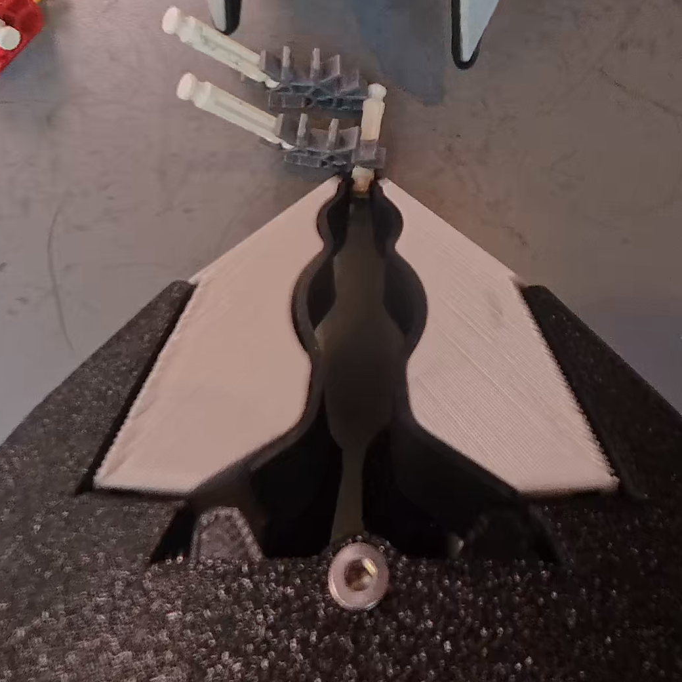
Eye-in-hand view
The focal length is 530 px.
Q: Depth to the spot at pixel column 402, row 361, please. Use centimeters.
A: Approximately 14.9cm
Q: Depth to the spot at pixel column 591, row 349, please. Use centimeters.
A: Approximately 8.3cm
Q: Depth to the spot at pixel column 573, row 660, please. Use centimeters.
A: Approximately 5.2cm
